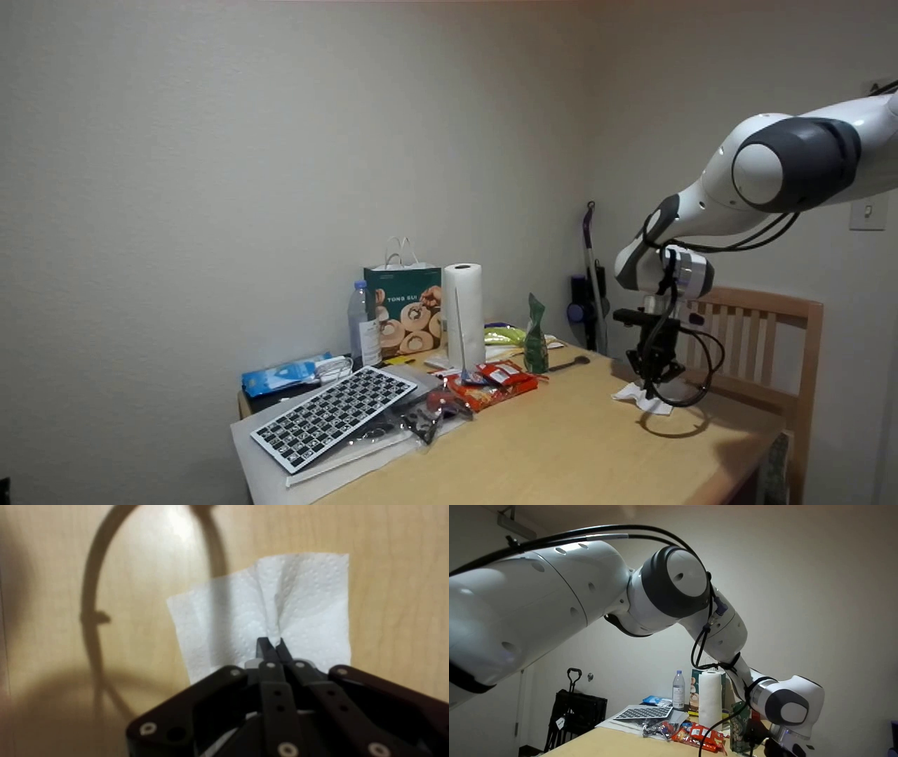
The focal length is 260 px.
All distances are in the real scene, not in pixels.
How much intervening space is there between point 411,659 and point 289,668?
0.328 feet

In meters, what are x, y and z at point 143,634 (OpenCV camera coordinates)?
(-0.057, 0.001, 0.177)

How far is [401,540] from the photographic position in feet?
0.554

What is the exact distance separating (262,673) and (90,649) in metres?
0.125

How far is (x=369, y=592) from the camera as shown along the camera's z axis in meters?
0.170

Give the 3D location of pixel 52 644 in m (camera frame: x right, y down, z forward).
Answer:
(-0.120, 0.009, 0.178)

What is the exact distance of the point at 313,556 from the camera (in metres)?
0.161

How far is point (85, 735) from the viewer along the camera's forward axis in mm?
179

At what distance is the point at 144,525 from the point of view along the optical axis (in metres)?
0.176

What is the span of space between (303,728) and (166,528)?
0.152 metres

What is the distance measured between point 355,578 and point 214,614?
0.313 feet

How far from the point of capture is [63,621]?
0.178 m

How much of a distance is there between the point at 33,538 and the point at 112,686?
0.379 ft

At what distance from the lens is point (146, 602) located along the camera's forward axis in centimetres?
17.7

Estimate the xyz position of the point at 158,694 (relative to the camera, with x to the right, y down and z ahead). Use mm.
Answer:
(-46, 43, 177)

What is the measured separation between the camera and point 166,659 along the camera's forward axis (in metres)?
0.177

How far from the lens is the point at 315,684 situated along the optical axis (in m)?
0.104

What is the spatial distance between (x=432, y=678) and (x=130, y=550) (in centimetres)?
22.0
